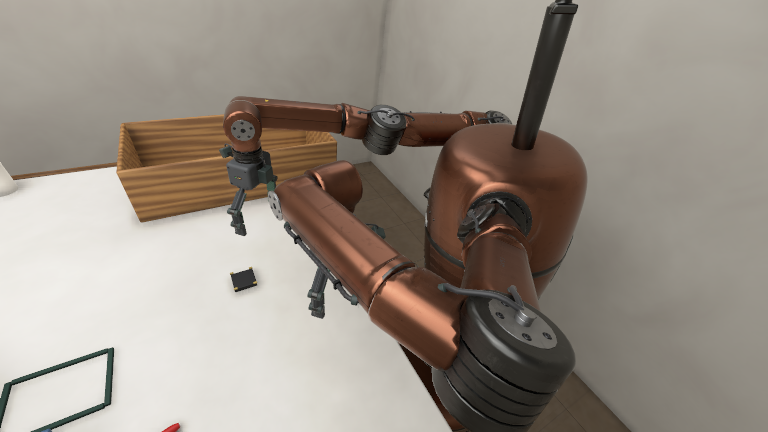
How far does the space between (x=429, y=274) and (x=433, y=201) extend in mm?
497

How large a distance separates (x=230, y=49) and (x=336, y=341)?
77.99 inches

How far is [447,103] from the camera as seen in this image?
1992 mm

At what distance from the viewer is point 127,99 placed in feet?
6.173

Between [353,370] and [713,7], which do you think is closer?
[353,370]

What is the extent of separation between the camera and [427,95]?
2.139m

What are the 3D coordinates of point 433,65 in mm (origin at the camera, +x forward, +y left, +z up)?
(2020, -314, 955)

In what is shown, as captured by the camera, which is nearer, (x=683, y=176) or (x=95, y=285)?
(x=95, y=285)

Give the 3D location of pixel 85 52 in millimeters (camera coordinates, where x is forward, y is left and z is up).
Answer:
(1677, 1573, 862)

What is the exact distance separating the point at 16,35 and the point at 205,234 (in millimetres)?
1573

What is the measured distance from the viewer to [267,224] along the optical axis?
111.7 cm

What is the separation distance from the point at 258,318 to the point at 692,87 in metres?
1.489

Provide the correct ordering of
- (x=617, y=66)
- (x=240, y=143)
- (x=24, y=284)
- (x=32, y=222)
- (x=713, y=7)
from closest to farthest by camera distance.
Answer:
(x=240, y=143), (x=24, y=284), (x=713, y=7), (x=32, y=222), (x=617, y=66)

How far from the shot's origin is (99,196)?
112.9cm

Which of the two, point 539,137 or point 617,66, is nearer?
point 539,137

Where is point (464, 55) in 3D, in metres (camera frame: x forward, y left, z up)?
(1.784, -0.451, 0.900)

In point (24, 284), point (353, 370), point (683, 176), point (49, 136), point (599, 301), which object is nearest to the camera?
point (353, 370)

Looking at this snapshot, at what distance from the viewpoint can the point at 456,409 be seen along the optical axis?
0.277m

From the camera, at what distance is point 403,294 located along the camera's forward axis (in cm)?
30.5

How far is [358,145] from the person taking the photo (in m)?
2.911

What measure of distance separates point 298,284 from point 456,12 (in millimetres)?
1694

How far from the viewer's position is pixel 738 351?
1068 millimetres

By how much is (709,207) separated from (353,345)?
4.019 ft
